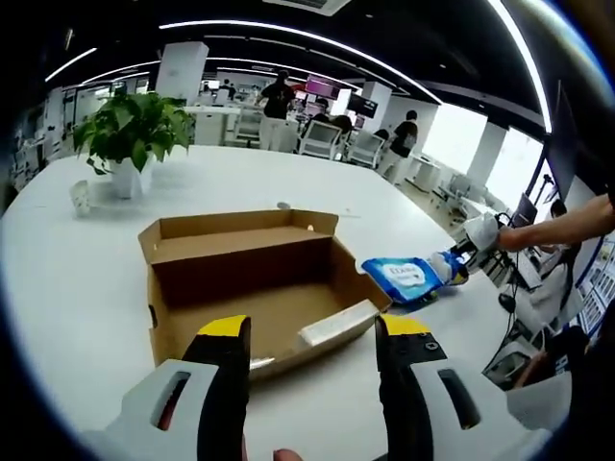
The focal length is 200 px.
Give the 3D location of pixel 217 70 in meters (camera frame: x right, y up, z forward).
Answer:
(-2.998, 4.864, 4.247)

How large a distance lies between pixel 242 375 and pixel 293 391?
0.635 ft

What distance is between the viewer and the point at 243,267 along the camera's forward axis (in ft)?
0.912

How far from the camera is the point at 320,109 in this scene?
3.176 meters

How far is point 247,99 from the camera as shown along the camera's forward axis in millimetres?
4666

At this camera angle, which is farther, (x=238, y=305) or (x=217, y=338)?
(x=238, y=305)

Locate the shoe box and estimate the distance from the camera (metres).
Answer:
(255, 288), 0.314 metres

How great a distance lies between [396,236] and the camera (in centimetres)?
59.5

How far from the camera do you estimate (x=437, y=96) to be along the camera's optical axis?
3953 millimetres

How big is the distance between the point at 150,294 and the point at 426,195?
4.790 meters

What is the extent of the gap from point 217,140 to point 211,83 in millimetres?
3609

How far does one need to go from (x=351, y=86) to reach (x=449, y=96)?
3396 millimetres

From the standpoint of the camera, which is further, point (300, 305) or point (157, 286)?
point (300, 305)

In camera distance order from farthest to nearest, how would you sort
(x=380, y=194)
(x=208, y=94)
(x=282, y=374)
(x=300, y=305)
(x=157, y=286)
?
(x=208, y=94) > (x=380, y=194) > (x=300, y=305) > (x=282, y=374) > (x=157, y=286)

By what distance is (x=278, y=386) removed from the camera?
19.6 cm

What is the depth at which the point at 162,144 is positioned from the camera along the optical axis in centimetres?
38.3

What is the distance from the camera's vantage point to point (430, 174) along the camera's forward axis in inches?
156.55

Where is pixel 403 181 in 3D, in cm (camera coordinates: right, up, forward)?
(207.4, 112.8, 438.0)
